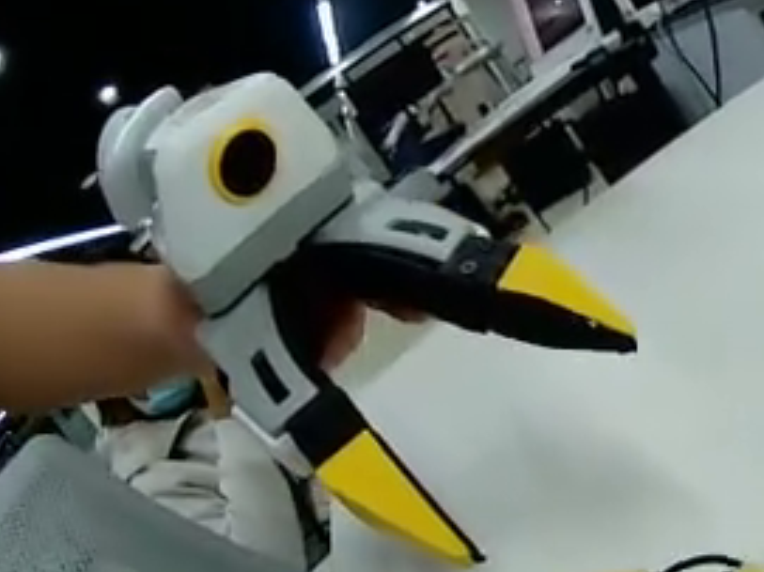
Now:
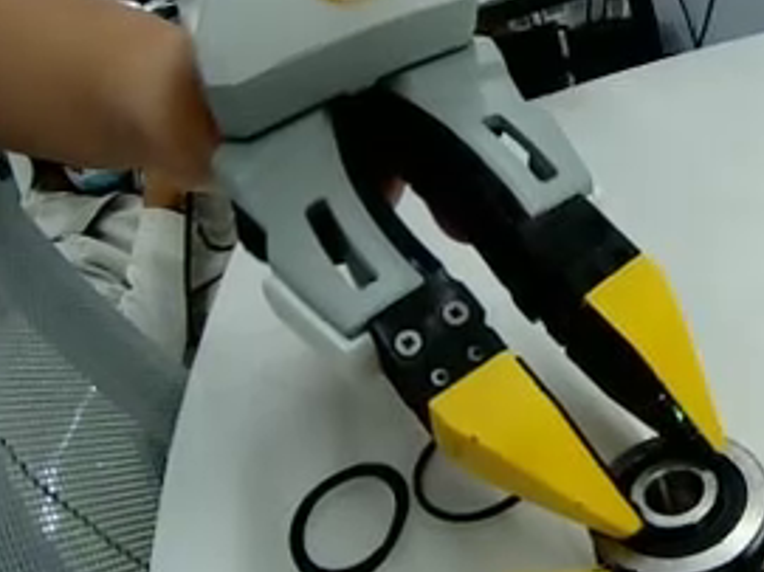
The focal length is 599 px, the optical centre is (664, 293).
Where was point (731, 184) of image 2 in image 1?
out of view
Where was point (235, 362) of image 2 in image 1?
[368, 558]
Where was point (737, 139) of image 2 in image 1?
out of view
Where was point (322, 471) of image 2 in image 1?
out of view
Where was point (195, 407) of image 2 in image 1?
out of view
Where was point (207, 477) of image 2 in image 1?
out of view
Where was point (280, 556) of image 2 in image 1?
out of view
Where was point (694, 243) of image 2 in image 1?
out of view
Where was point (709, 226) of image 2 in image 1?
out of view
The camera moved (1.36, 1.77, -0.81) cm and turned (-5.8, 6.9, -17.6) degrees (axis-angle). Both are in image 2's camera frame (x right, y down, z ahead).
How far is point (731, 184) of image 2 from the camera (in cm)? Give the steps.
Match in image 1: out of view, so can't triangulate
Depth by eye ≈ 29.9 cm
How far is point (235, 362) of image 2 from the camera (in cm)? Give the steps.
Match in image 1: (368, 558)
Lens distortion: too large to triangulate
Depth by eye ≈ 24.9 cm
